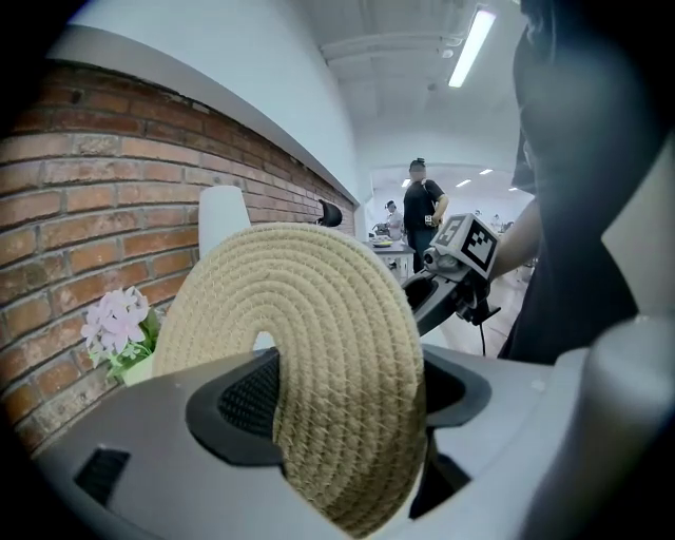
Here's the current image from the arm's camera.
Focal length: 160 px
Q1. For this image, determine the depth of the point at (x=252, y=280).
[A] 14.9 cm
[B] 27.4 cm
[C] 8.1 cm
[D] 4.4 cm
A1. C

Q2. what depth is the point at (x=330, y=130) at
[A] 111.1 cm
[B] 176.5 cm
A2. A

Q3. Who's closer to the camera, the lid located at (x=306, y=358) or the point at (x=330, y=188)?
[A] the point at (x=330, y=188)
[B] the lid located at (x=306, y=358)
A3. B

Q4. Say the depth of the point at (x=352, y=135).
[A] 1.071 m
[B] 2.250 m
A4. B

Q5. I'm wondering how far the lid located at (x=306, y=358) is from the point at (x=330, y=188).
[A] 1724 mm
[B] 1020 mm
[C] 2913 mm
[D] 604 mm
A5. A

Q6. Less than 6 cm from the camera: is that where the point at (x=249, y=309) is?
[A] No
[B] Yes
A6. A

